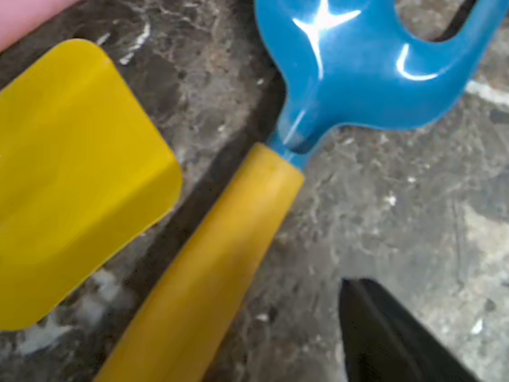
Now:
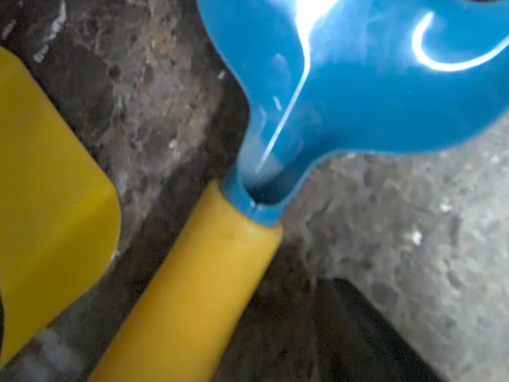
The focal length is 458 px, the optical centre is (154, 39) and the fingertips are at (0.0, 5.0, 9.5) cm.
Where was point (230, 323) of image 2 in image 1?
[269, 235]
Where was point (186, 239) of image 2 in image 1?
[239, 175]
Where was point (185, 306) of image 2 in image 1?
[237, 222]
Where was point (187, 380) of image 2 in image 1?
[234, 279]
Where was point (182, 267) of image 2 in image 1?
[236, 195]
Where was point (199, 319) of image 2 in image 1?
[247, 231]
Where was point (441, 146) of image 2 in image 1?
[411, 127]
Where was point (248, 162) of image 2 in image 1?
[285, 125]
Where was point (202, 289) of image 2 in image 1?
[251, 209]
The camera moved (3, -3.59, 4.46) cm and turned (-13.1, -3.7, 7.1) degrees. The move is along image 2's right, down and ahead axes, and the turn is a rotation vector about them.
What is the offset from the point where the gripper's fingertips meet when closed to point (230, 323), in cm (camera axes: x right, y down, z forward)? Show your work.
In image 1: (269, 235)
Lens distortion: small
With the camera's turn undone = (269, 235) rotated by (13.1, 3.7, -7.1) degrees = (309, 107)
Parallax in y = 107 - 323 = -216 px
Pixels from centre = 107 - 39 = 68 px
Depth = (focal length * move down - pixels from centre * move ahead) / parallax = (458 * (-3.59) - 68 * 4.46) / (-216) = (-1644.22 - 303.28) / (-216) = -1947.5 / (-216) = 9.0 cm
Right of the camera ~ 1.5 cm
Down from the camera ~ 5.2 cm
Offset = (right, down, depth) - fingertips = (1.5, 5.2, 9.0) - (0.0, 5.0, 9.5) = (1.5, 0.2, -0.5) cm
Between the fingers? yes
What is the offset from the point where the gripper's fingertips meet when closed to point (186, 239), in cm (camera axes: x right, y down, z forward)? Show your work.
In image 1: (239, 175)
Lens distortion: small
With the camera's turn undone = (239, 175) rotated by (13.1, 3.7, -7.1) degrees = (276, 55)
Parallax in y = 55 - 239 = -184 px
Pixels from centre = 55 - 39 = 16 px
Depth = (focal length * move down - pixels from centre * move ahead) / parallax = (458 * (-3.59) - 16 * 4.46) / (-184) = (-1644.22 - 71.36) / (-184) = -1715.58 / (-184) = 9.3 cm
Right of the camera ~ 0.6 cm
Down from the camera ~ 3.8 cm
Offset = (right, down, depth) - fingertips = (0.6, 3.8, 9.3) - (0.0, 5.0, 9.5) = (0.6, -1.2, -0.2) cm
Between the fingers? maybe
